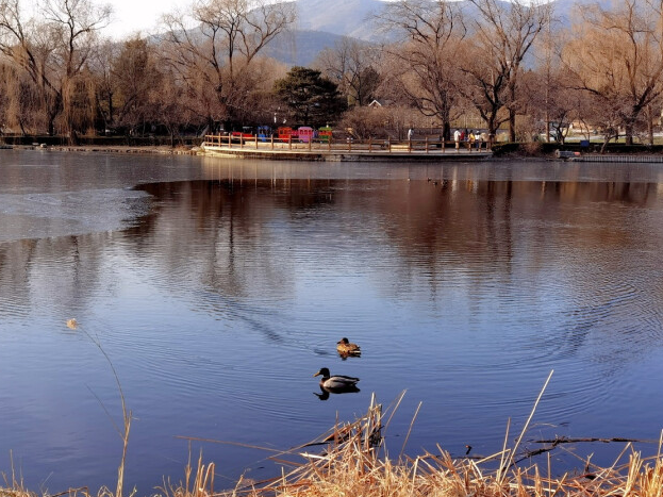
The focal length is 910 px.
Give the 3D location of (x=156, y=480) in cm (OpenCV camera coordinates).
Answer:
(-108, 143, 558)

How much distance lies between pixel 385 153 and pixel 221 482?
37928 mm

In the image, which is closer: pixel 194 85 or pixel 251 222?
pixel 251 222

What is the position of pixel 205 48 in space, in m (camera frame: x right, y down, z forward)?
(-7.71, -12.29, 55.66)

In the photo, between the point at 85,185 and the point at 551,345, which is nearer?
the point at 551,345

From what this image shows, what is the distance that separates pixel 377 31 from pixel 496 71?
26.1 feet

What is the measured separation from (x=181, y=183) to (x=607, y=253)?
51.1ft

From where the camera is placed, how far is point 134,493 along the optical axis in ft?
16.8

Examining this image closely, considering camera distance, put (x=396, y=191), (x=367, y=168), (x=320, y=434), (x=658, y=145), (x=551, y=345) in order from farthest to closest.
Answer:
(x=658, y=145) > (x=367, y=168) > (x=396, y=191) > (x=551, y=345) > (x=320, y=434)

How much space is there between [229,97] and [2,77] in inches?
584

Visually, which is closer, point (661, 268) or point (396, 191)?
point (661, 268)

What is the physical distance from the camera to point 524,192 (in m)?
25.3

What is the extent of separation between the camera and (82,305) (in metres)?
9.83

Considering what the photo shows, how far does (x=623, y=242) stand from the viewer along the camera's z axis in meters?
15.6

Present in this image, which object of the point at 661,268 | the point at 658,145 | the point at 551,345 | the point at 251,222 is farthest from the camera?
the point at 658,145

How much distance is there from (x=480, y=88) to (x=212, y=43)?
1653 centimetres

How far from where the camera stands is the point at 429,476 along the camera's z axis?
13.6 ft

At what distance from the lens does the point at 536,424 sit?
21.7 ft

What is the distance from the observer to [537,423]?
662 cm

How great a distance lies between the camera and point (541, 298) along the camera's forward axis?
1073cm

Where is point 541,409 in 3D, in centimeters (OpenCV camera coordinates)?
(158, 121, 694)

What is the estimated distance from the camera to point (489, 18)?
48408 millimetres

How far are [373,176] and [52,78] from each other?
33.1 metres
